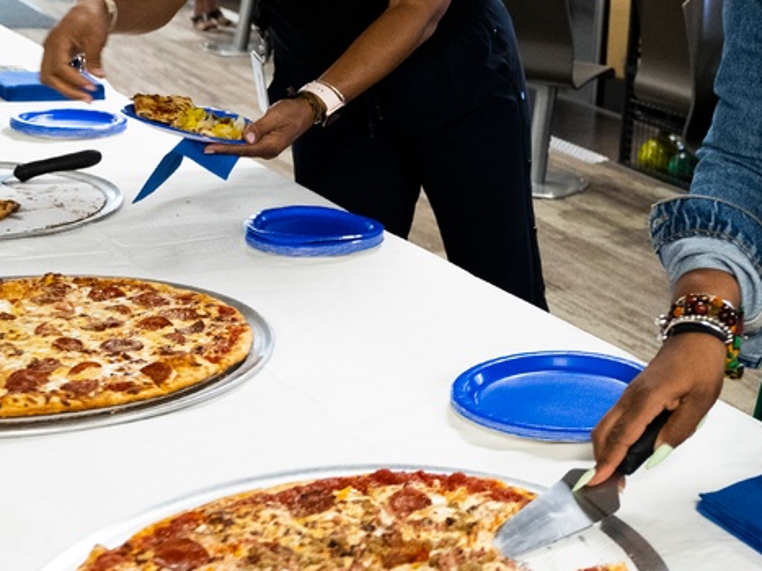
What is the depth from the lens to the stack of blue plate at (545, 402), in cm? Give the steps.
Opposite edges: (450, 391), (624, 391)
Actual size across the view ≈ 15.5 cm
Apparent size = 624 - 450 = 174 px
Focal length ≈ 1280 px
Depth = focal length · actual size / apparent size = 1280 · 15.5 / 174 = 114.0 cm
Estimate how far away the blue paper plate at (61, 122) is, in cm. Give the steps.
Opposite edges: (9, 122), (126, 122)
Actual size across the view ≈ 18.6 cm
Apparent size = 126 - 9 = 117 px
Depth = focal length · actual size / apparent size = 1280 · 18.6 / 117 = 203.5 cm
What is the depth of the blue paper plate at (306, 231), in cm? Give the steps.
Opposite edges: (244, 231), (384, 231)
Actual size across the view ≈ 17.1 cm
Apparent size = 384 - 244 = 140 px
Depth = focal length · actual size / apparent size = 1280 · 17.1 / 140 = 156.3 cm
